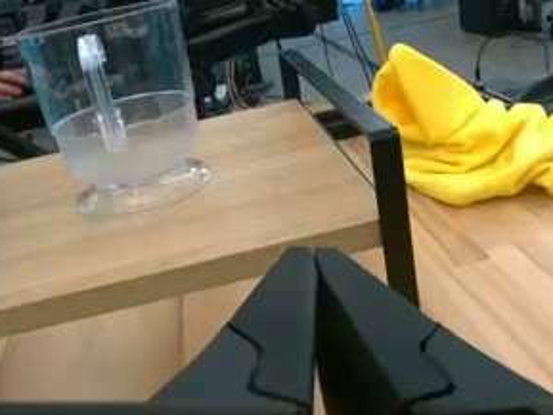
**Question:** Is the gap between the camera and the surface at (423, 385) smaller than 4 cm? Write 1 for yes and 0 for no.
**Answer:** 0

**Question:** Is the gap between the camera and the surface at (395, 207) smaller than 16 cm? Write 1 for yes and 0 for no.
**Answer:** 0

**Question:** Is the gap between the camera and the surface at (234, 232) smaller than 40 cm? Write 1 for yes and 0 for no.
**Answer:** 1

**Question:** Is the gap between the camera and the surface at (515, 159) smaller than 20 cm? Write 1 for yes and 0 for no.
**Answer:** 0

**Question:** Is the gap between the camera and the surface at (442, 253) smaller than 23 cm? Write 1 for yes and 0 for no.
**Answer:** 0

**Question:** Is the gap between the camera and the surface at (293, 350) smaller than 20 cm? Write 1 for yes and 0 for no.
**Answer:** 1

